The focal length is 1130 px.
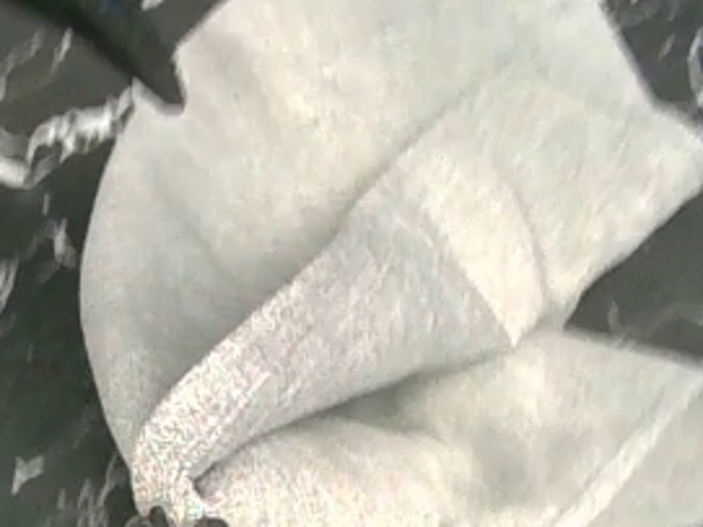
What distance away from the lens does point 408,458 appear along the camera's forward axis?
46.4 centimetres

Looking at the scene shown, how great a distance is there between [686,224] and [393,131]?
0.141 metres

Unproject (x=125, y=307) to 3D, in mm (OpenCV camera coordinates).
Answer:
(-100, 20, 493)

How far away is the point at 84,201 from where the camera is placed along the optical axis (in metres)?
0.517

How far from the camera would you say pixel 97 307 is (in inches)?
19.45

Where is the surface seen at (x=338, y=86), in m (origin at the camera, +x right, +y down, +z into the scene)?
(-0.007, -0.079, 0.530)

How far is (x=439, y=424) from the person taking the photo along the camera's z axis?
1.577 feet

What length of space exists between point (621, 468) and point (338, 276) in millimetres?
153

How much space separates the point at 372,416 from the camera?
47.6 cm

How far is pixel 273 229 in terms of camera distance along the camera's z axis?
50.9 cm

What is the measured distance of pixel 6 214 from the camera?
20.14 inches

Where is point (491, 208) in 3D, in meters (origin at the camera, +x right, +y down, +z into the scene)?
(0.060, -0.022, 0.507)

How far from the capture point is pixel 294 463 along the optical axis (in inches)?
17.19

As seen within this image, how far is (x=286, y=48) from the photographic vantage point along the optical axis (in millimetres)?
529
